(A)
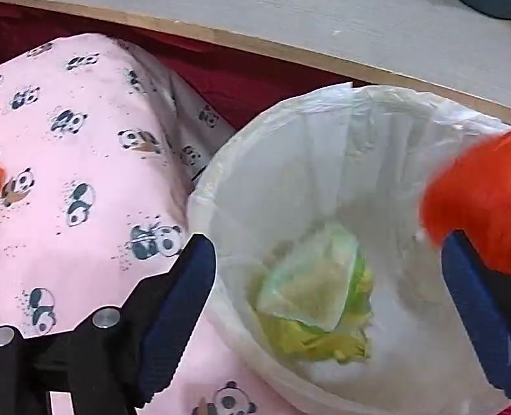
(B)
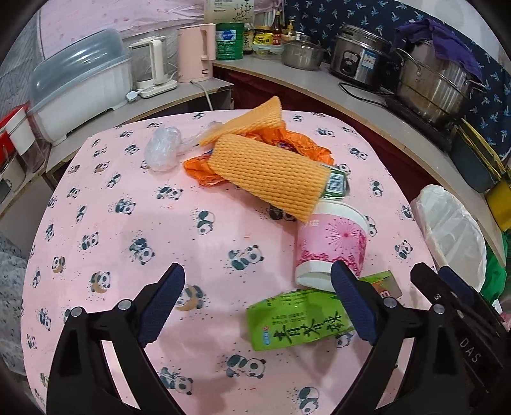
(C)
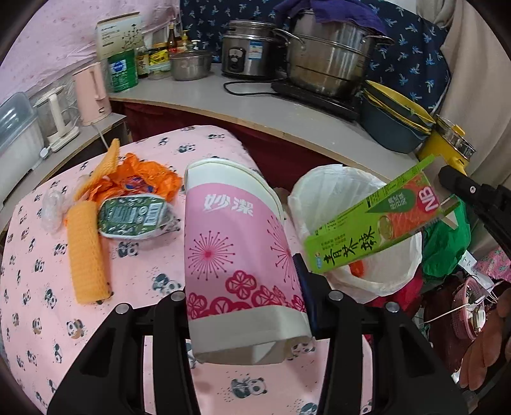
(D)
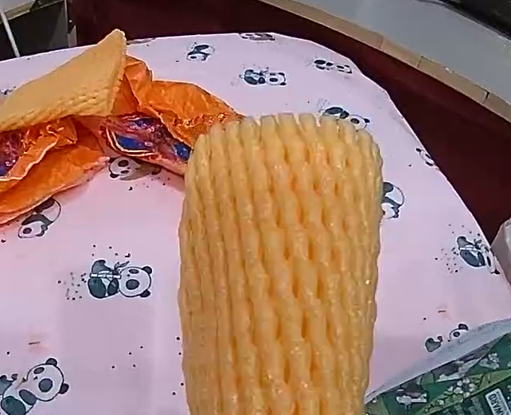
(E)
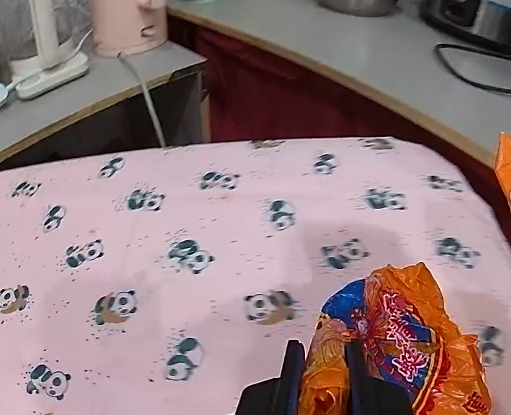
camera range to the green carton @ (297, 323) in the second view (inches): 6
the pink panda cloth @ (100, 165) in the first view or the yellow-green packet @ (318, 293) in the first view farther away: yellow-green packet
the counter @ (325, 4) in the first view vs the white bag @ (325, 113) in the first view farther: counter
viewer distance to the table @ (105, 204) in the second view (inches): 9
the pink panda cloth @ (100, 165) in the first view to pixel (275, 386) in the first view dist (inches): 8
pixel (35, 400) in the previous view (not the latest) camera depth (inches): 8
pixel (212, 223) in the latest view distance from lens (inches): 13
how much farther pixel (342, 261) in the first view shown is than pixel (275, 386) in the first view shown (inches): 6
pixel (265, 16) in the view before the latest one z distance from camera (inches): 21
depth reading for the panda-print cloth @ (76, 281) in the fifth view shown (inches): 12
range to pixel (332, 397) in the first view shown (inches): 7
